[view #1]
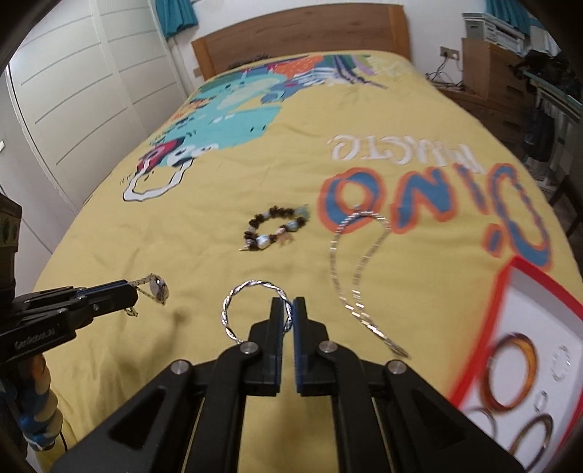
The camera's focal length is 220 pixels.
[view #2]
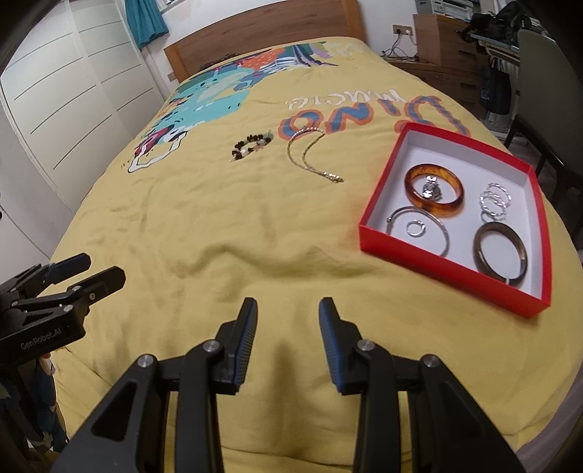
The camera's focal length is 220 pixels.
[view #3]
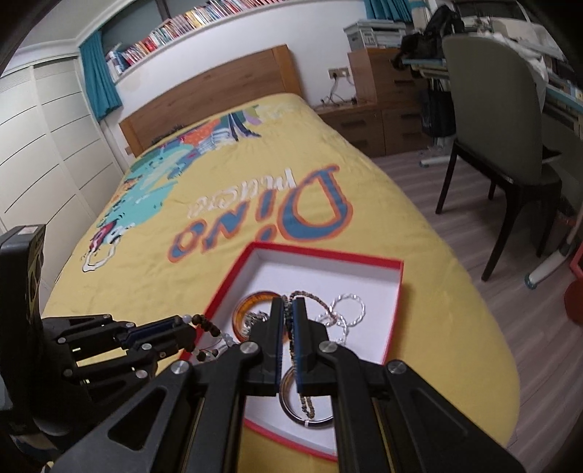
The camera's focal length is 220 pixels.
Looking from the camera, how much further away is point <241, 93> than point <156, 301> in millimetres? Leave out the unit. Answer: 1082
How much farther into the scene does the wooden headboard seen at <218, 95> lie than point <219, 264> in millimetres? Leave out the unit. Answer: 1046
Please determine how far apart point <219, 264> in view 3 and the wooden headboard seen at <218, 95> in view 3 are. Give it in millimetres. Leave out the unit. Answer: 1649
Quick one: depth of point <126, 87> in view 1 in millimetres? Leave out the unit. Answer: 923
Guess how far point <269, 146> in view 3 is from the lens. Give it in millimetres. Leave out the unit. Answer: 755
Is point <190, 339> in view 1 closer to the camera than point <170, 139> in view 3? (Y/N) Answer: Y.
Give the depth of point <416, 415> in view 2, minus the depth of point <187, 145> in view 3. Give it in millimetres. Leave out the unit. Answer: -1171
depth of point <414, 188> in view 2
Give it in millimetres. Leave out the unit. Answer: 217
